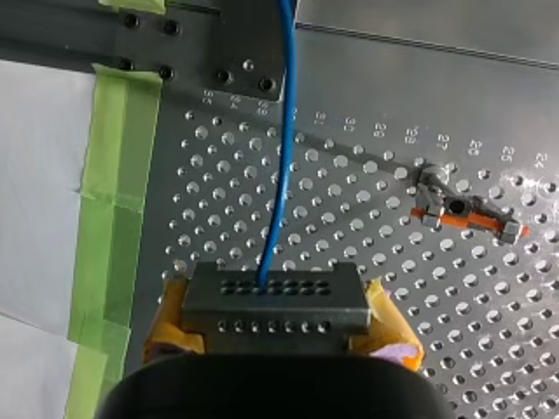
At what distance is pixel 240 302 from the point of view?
11.8cm

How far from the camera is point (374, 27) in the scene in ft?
1.112

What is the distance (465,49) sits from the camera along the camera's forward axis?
13.05 inches

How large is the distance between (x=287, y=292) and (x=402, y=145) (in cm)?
24.5

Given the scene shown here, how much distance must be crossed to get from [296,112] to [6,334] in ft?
0.988

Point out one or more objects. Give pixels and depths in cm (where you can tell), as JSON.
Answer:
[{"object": "blue cable", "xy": [285, 159]}, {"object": "grey metal connector", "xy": [275, 302], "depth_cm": 11.8}, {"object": "orange-tipped clip", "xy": [462, 212], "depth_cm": 20.3}]

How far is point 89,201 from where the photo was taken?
1.296 feet

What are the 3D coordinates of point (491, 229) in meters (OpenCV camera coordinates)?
(0.076, 0.007, 0.190)

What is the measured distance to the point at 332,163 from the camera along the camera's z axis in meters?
0.357

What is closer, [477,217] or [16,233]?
[477,217]

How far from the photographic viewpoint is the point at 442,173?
0.344 metres

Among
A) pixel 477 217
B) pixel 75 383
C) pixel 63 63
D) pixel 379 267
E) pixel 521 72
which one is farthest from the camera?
pixel 75 383

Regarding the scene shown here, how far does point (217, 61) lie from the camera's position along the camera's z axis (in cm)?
35.8

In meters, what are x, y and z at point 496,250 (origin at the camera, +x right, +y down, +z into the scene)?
(0.141, 0.027, 0.346)

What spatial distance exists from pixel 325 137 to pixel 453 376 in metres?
0.187

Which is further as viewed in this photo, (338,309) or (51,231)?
(51,231)

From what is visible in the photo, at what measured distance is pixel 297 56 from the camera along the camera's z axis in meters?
0.349

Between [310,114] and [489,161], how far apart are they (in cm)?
11.9
